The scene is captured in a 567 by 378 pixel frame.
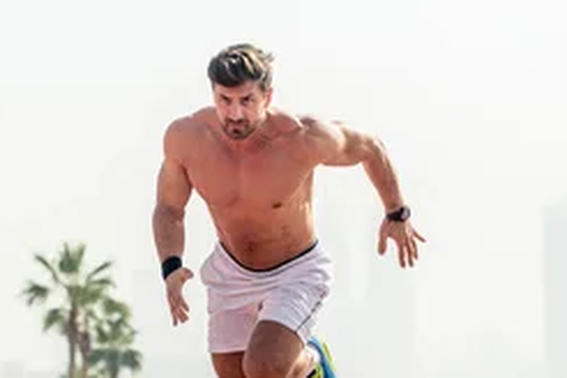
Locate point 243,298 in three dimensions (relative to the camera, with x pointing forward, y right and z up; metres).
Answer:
(10.96, -0.19, -0.50)

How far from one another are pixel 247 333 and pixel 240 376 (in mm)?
205

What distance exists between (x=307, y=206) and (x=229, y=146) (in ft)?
1.89

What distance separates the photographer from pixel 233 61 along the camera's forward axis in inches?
397

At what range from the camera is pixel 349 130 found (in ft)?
35.9

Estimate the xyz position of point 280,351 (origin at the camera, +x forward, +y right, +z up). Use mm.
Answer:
(10529, -15, -718)

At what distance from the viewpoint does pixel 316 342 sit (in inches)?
448

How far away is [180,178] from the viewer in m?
10.8

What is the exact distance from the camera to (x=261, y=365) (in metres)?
10.5

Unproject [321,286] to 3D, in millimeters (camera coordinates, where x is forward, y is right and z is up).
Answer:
(11004, 175, -452)

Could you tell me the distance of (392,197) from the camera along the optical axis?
11081mm

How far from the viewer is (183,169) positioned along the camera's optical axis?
424 inches

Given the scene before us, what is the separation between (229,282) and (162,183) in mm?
576

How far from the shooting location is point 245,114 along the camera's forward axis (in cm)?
1024

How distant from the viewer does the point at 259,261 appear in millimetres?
10900

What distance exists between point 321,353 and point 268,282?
71cm
